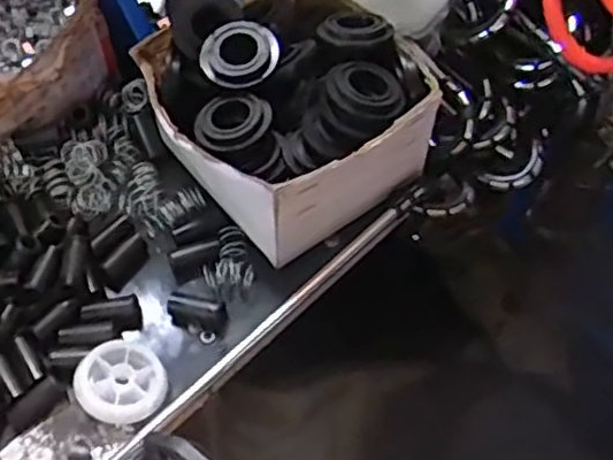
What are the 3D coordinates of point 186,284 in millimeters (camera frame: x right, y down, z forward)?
(-74, 34, 443)

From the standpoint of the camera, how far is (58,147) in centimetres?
48.3

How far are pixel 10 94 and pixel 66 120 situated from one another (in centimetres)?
4.6

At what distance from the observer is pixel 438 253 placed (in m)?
0.752

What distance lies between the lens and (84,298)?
1.392 ft

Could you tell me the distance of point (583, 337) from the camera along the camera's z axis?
731 mm

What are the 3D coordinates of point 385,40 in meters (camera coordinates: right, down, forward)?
(0.047, -0.115, 0.452)

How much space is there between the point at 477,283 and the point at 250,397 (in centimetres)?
26.8

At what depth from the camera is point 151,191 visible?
1.534ft

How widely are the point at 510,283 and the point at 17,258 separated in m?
0.496

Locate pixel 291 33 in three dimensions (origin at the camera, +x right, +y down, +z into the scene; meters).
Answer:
(-0.010, -0.123, 0.460)

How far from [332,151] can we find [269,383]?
0.965ft

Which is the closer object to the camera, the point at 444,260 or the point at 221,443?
the point at 221,443

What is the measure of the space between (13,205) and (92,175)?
0.181 feet

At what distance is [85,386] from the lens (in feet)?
1.264

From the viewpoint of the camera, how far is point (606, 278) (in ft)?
2.217

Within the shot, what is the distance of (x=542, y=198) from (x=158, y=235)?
0.953 ft

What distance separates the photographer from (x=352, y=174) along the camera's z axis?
0.411 metres

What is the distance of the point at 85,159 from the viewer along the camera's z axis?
1.584 feet

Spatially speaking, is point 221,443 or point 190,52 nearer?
point 190,52

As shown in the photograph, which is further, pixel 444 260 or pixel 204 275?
pixel 444 260

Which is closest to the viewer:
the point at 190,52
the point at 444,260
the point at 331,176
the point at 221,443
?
the point at 331,176

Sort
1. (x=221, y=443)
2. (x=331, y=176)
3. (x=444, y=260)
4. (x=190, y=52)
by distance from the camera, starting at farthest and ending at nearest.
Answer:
(x=444, y=260) > (x=221, y=443) > (x=190, y=52) > (x=331, y=176)
